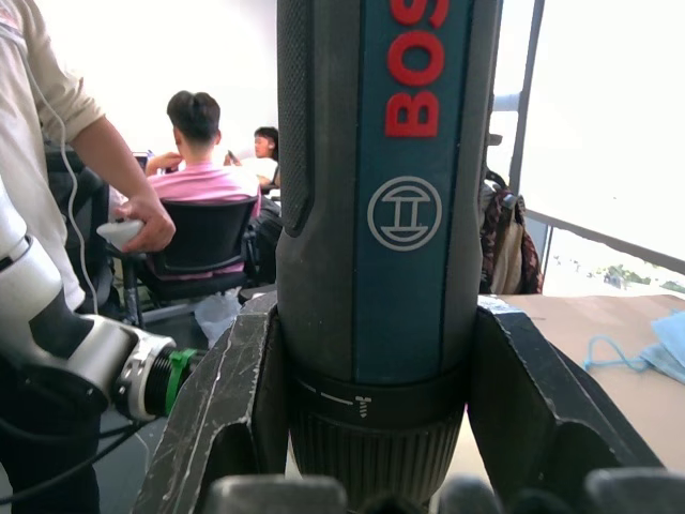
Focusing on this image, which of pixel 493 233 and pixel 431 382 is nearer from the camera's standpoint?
pixel 431 382

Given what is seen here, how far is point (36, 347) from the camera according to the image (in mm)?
310

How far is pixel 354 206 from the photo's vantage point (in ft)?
0.211

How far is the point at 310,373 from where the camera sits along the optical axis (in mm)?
77

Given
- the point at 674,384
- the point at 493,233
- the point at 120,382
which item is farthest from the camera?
the point at 493,233

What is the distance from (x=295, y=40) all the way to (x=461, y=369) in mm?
65

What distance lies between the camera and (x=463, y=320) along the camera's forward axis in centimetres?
7.6

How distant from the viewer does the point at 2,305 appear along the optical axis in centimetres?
29.0

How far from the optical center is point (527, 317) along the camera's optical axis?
0.076 meters

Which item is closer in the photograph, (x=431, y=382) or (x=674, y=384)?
(x=431, y=382)

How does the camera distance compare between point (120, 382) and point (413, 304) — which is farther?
point (120, 382)

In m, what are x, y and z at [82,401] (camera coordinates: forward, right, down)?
(0.321, -0.203, 0.114)

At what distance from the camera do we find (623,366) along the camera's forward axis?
53.9 cm

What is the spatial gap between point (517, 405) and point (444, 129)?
0.045 metres

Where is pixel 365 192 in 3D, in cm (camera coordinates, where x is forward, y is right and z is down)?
(6.3, 0.3, -0.9)

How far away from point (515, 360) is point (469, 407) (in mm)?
24

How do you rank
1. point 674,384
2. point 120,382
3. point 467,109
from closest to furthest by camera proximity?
point 467,109, point 120,382, point 674,384

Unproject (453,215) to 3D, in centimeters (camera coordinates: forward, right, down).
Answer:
(6.7, 1.8, -0.6)

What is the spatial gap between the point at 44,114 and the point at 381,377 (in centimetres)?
85.6

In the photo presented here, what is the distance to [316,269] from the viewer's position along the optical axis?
0.228 ft

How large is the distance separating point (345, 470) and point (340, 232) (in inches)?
1.90

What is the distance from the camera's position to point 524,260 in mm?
1071

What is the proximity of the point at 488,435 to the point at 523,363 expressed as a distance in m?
0.020
